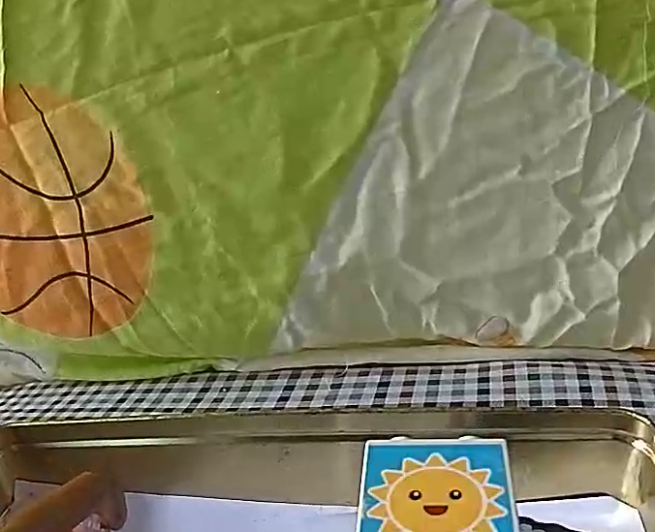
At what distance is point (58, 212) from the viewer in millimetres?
322

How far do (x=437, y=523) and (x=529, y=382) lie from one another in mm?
224

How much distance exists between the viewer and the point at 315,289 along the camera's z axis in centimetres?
32.4

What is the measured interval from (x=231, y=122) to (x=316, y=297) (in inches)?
4.18

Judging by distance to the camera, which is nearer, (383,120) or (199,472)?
(199,472)

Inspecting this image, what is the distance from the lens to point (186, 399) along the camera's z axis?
354 millimetres

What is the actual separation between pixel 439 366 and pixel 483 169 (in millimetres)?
118

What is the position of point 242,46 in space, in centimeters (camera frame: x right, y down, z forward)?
(-4.6, -11.5, 29.2)

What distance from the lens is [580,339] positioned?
1.043 ft

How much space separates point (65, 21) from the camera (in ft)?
0.96

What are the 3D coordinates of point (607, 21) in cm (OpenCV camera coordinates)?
(13.2, -13.6, 26.8)

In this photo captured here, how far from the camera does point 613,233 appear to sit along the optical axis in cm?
29.6

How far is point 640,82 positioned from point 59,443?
33.0cm

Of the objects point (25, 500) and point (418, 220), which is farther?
point (418, 220)

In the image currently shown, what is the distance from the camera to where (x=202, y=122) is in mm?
304

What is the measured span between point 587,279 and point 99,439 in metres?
0.26

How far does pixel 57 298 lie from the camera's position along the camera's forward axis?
335 millimetres

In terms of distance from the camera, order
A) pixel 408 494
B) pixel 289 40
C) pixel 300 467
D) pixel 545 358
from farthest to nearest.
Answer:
pixel 545 358 → pixel 289 40 → pixel 300 467 → pixel 408 494

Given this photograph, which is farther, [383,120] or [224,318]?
[224,318]

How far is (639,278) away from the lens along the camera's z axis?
0.986ft

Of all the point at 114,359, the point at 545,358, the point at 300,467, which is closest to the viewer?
the point at 300,467

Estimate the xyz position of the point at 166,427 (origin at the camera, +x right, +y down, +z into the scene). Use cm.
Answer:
(-6.7, 6.2, 23.1)

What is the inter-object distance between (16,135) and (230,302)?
0.17 meters
